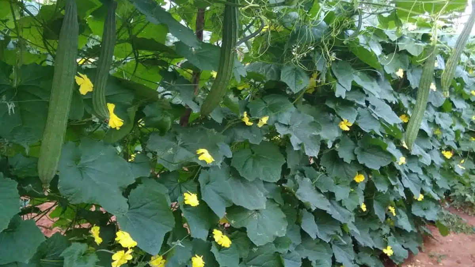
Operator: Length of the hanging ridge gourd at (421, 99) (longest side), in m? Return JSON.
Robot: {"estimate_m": 0.36}
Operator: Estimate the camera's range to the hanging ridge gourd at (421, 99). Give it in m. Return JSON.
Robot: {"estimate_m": 1.77}
